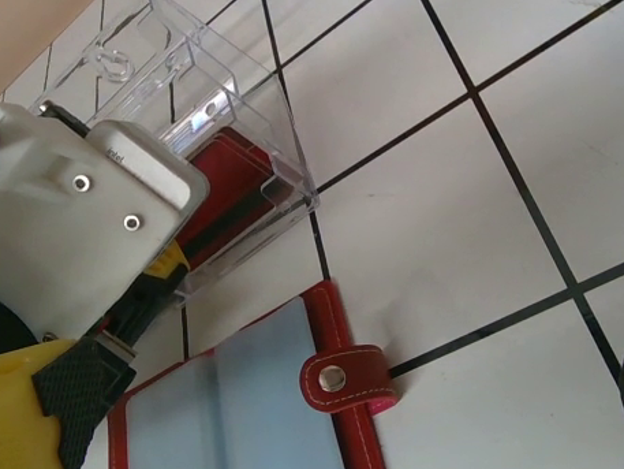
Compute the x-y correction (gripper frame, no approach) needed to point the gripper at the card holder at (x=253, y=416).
left: 45 millimetres, then down: 133 millimetres
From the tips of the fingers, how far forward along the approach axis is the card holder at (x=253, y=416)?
96 millimetres
